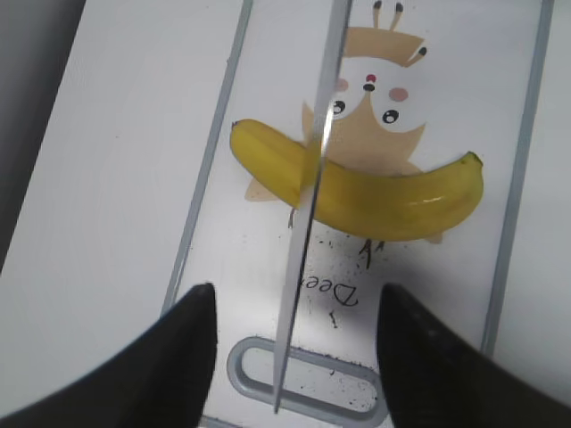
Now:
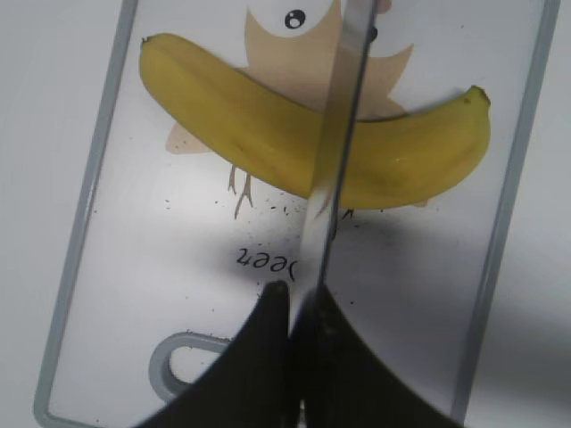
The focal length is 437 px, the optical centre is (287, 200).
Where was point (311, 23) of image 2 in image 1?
[349, 110]
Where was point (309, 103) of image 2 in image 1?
[348, 165]
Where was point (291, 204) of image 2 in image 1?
[334, 240]
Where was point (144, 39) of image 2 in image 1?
[233, 123]
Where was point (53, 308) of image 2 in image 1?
[159, 315]
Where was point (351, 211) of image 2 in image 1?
[381, 246]
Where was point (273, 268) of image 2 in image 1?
[321, 289]
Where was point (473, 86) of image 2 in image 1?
[469, 152]
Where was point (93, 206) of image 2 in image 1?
[192, 239]
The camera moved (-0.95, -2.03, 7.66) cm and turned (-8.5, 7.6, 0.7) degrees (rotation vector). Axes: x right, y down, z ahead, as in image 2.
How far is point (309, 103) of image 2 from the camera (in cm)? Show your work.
In image 1: (348, 165)
Lens distortion: small
With the camera's turn undone = (348, 165) rotated by (8.5, -7.6, -0.7) degrees = (289, 99)
Shift in x = 289 - 309 = -20 px
Pixels from centre = 289 - 287 = 2 px
Depth = (focal length · move right - pixels from centre · move ahead) / shift = (437 · (-0.95) - 2 · 7.66) / (-20) = (-415.15 - 15.32) / (-20) = -430.47 / (-20) = 21.5 cm
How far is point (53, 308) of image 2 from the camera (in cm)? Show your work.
In image 1: (159, 315)
Lens distortion: small
With the camera's turn undone = (159, 315) rotated by (8.5, -7.6, -0.7) degrees = (99, 254)
Shift in y = 254 - 308 = -54 px
Pixels from centre = 254 - 200 = 54 px
Depth = (focal length · move down - pixels from centre · move ahead) / shift = (437 · (-2.03) - 54 · 7.66) / (-54) = (-887.11 - 413.64) / (-54) = -1300.75 / (-54) = 24.1 cm
